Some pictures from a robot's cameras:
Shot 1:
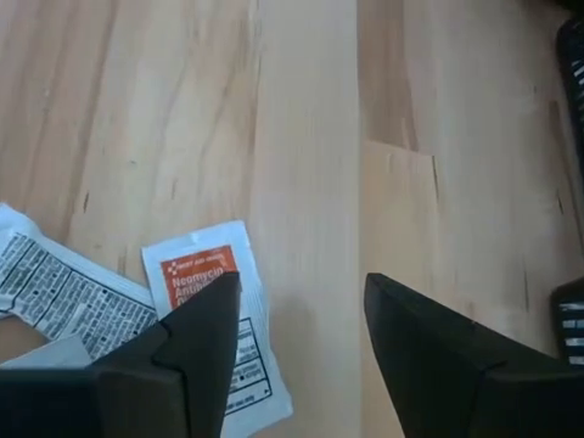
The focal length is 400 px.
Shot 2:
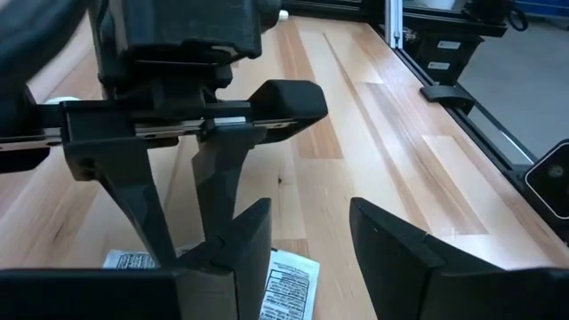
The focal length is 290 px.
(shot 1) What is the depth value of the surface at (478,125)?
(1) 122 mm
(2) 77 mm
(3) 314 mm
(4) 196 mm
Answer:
(4) 196 mm
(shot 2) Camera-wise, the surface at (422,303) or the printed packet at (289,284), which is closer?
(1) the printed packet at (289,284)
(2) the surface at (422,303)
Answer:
(2) the surface at (422,303)
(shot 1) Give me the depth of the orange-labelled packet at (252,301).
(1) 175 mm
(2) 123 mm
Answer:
(2) 123 mm
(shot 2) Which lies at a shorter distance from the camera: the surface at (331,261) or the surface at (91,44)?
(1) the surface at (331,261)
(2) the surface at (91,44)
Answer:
(1) the surface at (331,261)
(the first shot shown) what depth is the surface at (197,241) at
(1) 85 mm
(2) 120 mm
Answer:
(2) 120 mm
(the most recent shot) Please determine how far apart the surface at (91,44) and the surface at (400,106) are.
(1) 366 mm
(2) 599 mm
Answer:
(1) 366 mm
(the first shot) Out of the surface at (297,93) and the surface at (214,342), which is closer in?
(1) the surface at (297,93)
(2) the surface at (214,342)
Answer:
(2) the surface at (214,342)
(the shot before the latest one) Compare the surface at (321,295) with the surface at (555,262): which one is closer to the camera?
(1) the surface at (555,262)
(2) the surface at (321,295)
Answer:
(2) the surface at (321,295)
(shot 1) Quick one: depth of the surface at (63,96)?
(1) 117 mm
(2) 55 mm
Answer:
(1) 117 mm
